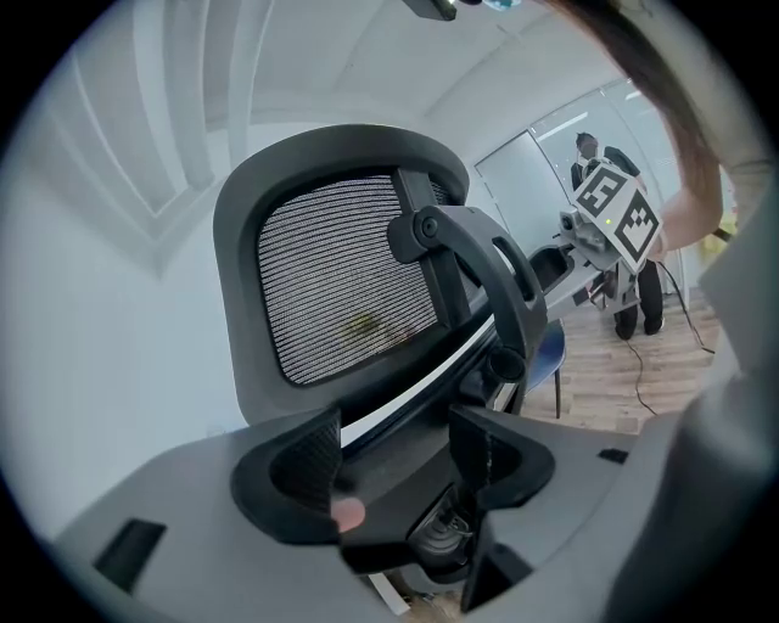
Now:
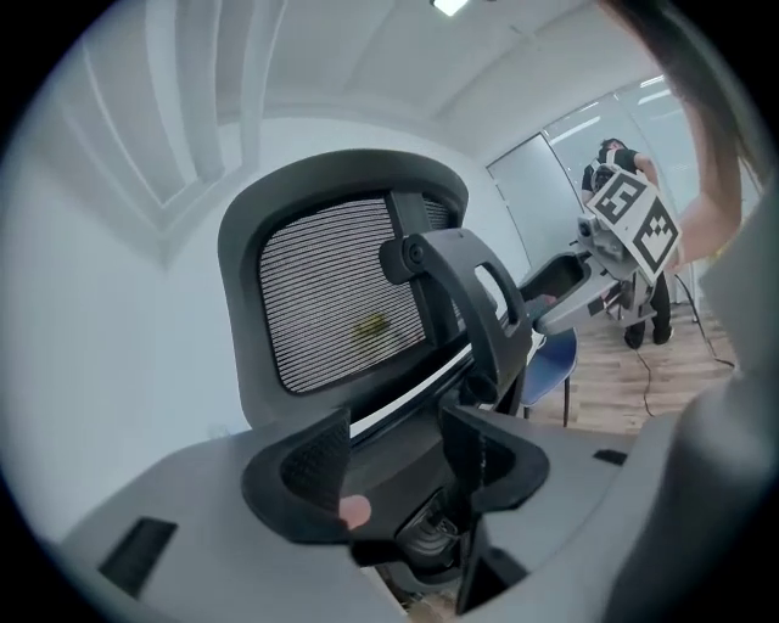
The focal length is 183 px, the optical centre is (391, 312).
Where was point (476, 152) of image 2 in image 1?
[465, 150]
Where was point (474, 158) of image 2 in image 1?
[461, 157]
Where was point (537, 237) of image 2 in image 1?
[524, 233]
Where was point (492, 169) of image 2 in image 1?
[480, 168]
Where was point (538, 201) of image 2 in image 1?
[526, 198]
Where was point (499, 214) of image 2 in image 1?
[487, 212]
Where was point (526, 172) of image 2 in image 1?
[513, 169]
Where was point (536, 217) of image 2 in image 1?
[524, 213]
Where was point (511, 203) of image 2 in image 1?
[499, 201]
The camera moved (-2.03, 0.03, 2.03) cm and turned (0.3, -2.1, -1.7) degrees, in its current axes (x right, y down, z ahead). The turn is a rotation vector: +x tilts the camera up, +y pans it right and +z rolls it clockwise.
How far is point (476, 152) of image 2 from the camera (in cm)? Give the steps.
Same point in image 1: (465, 150)
Lens distortion: too large to triangulate
Estimated depth ≈ 184.3 cm
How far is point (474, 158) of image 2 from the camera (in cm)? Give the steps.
Same point in image 1: (461, 157)
Lens distortion: too large to triangulate
Estimated depth ≈ 185.8 cm
